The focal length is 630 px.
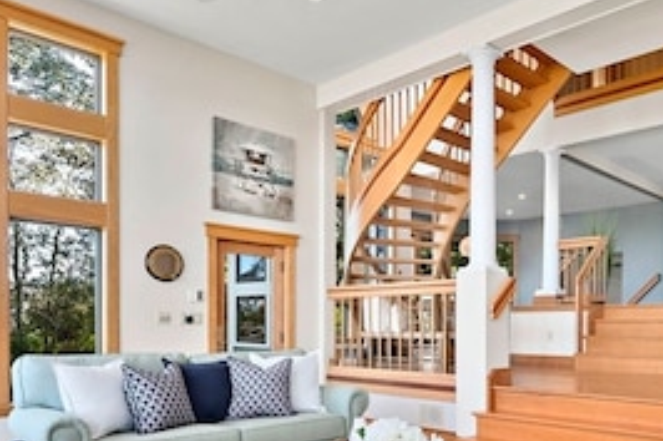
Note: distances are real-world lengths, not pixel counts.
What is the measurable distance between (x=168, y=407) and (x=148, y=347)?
5.32 feet

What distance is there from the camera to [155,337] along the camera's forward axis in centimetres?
554

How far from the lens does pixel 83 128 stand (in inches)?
216

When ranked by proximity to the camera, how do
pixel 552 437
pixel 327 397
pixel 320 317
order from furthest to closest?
pixel 320 317 > pixel 327 397 > pixel 552 437

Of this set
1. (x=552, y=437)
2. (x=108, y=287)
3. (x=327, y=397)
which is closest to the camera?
(x=552, y=437)

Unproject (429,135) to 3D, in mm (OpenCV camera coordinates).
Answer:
(1001, -770, 6215)

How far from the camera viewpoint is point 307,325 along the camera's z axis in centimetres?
642

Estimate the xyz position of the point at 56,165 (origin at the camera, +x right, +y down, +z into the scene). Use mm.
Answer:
(-1975, -330, 5408)

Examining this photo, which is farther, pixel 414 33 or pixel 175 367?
pixel 414 33

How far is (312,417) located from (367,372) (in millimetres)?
1632

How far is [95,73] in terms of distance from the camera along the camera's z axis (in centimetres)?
570

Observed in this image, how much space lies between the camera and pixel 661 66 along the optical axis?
6268mm

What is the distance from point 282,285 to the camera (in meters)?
6.42

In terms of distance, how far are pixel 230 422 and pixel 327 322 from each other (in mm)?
2427

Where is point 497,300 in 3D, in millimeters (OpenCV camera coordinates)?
(1300, 625, 4702)

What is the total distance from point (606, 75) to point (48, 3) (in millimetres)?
5127

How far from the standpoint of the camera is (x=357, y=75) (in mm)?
6342

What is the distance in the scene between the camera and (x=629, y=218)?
10.2 m

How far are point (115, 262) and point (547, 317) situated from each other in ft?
13.2

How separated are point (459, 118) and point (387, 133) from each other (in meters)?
1.37

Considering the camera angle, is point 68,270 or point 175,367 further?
point 68,270

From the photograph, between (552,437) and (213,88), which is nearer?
(552,437)

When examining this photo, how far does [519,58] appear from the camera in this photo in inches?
248
